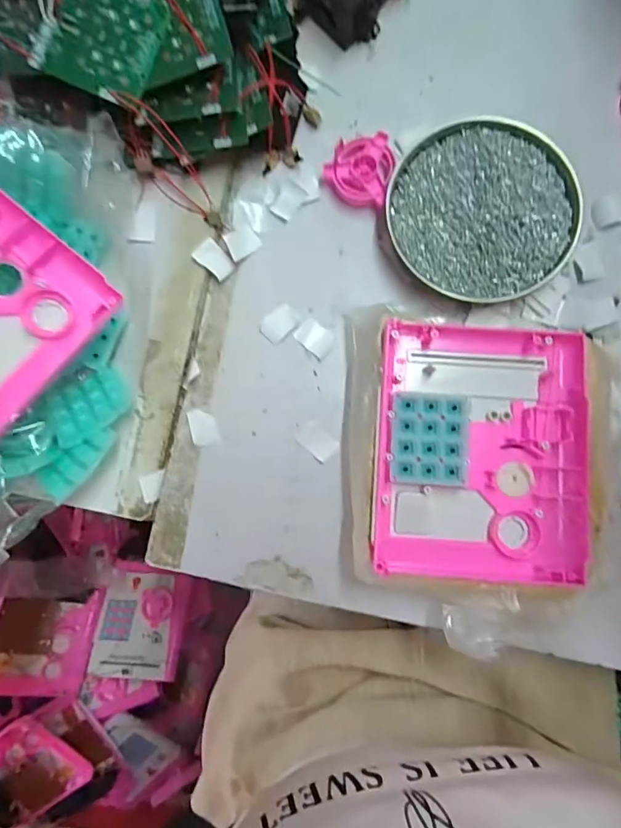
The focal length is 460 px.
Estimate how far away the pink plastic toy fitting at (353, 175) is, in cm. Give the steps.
Opposite edges: (379, 131), (379, 209)
Actual size ≈ 6.0 cm
Apparent size = 209 - 131 = 78 px
Distance = focal length × actual size / apparent size = 460 × 6.0 / 78 = 35.4 cm
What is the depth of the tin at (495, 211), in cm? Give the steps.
Opposite edges: (384, 211), (583, 211)
Actual size ≈ 14.8 cm
Apparent size = 583 - 384 = 199 px
Distance = focal length × actual size / apparent size = 460 × 14.8 / 199 = 34.2 cm
